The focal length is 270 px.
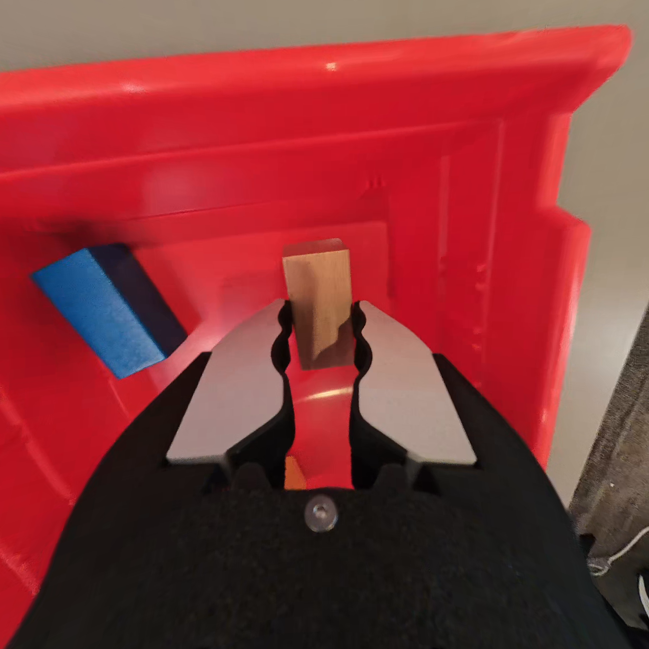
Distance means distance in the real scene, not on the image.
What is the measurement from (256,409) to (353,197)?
0.121 meters

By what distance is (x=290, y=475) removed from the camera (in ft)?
0.630

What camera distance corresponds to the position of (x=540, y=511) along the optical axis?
53 millimetres

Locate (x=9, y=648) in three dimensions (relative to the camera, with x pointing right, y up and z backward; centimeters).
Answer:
(-4.5, -4.6, -3.9)

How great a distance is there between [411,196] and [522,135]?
2.27 inches

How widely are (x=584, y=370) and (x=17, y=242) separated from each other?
0.358 metres

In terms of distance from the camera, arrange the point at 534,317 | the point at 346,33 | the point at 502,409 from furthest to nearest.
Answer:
the point at 346,33, the point at 502,409, the point at 534,317

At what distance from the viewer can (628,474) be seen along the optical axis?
4.313 ft

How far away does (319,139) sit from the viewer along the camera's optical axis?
0.244 feet

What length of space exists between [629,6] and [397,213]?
147 mm

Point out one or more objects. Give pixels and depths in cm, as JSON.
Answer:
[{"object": "wooden block", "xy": [317, 298], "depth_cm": 12.8}, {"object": "red bin", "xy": [351, 105], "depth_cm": 6.0}, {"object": "blue block", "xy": [101, 309], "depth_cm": 12.7}]

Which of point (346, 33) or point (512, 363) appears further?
point (346, 33)

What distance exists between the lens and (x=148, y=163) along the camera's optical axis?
0.075 meters

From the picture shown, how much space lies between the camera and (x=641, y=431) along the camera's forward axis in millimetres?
1217

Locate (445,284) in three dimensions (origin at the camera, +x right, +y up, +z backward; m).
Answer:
(0.051, 0.017, -0.115)

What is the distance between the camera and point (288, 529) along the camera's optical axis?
0.047 metres

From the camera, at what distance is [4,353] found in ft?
0.390
